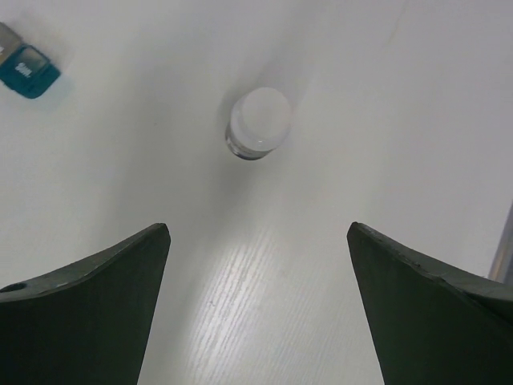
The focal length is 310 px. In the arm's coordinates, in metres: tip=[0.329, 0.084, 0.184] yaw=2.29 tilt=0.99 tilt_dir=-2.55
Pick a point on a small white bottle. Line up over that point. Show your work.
Small white bottle: pixel (259, 127)
Where the gripper would land: (229, 226)
Offset right in the picture ≈ 0.015 m
Offset up in the picture ≈ 0.075 m
Picture right, in the arm's axes = (cos(yaw), sin(yaw)) = (cos(2.29), sin(2.29)) = (-0.659, 0.752)
Picture up, in the arm's axes = (-sin(yaw), cos(yaw)) = (-0.752, -0.659)
Move = offset right · picture right + offset up · picture up = 0.015 · (-0.659, 0.752) + 0.075 · (-0.752, -0.659) = (-0.066, -0.038) m
Target = tip + move = (0.329, 0.084) + (-0.066, -0.038) = (0.263, 0.046) m
Distance to move = √((-0.066)² + (-0.038)²) = 0.076 m
Lined up before the move (within 0.02 m)? 0.076 ≥ 0.02, so no
